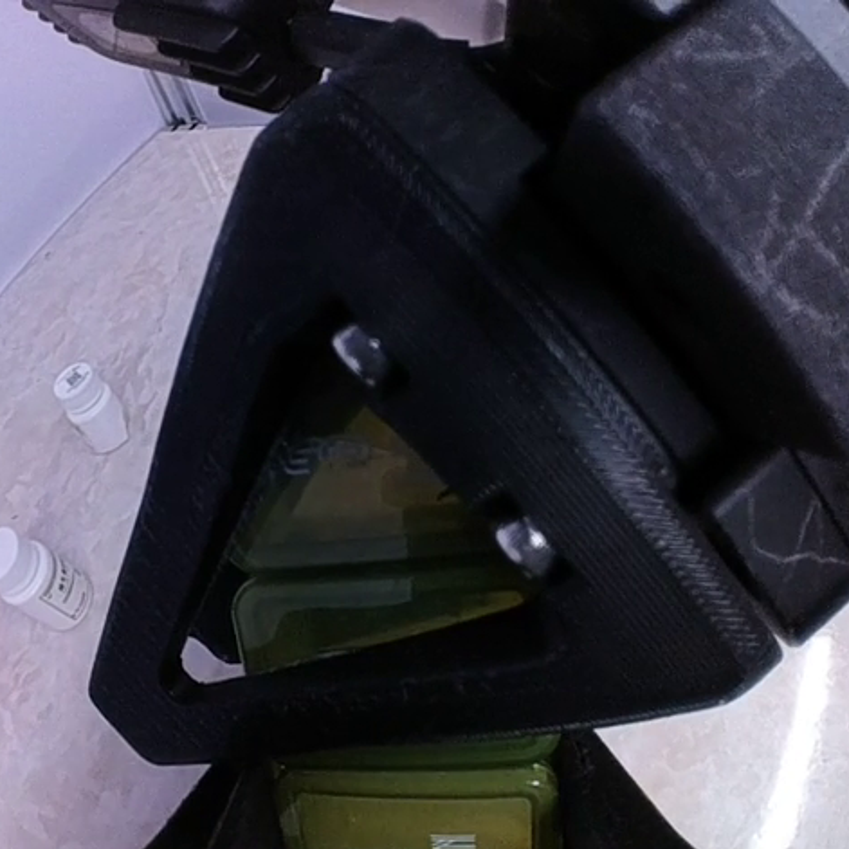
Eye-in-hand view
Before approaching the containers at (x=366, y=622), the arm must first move 0.6 centimetres left and 3.3 centimetres up.
